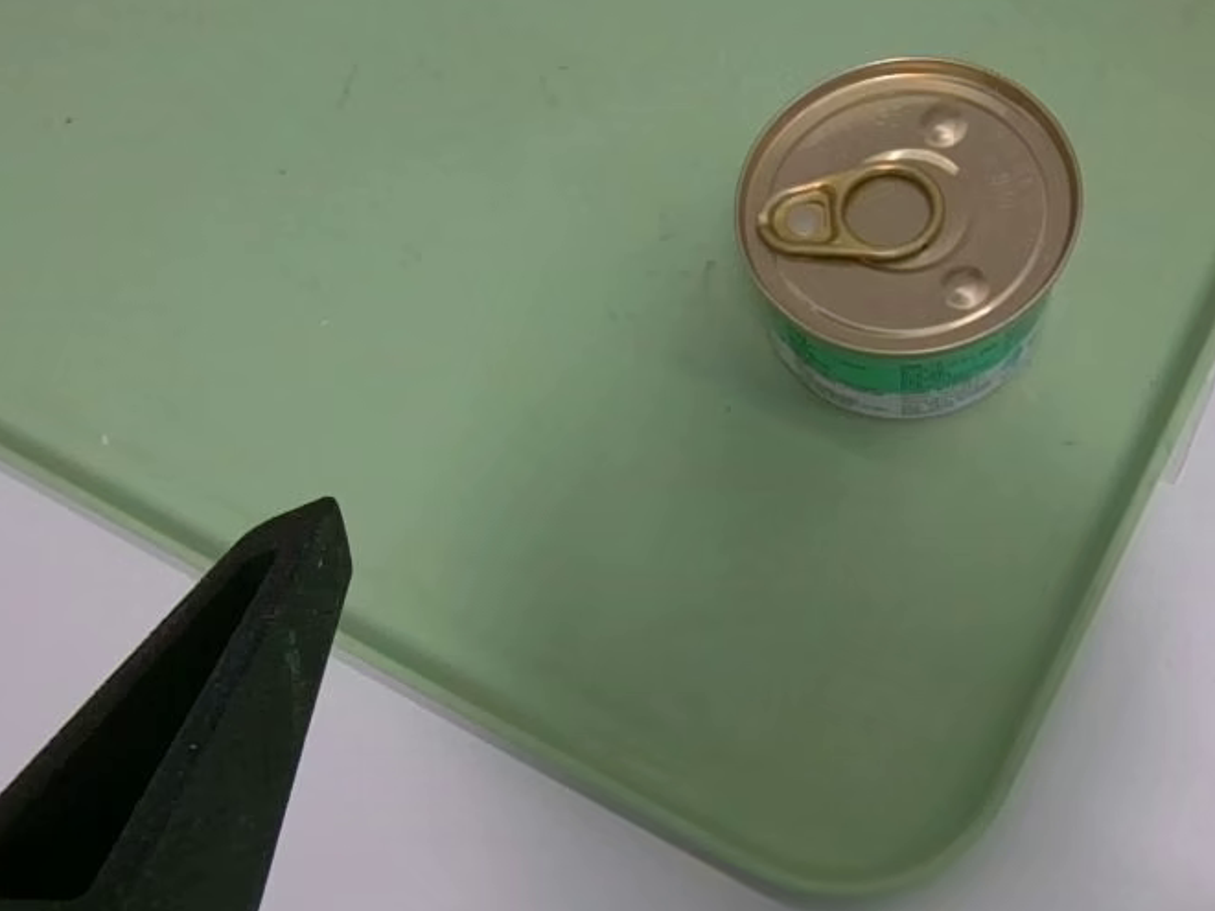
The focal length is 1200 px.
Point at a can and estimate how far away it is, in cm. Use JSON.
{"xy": [912, 168], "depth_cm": 23.4}
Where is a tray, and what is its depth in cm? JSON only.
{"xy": [223, 199], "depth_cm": 30.2}
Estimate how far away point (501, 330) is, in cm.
27.9
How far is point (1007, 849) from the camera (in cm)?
23.2
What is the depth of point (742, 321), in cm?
27.0
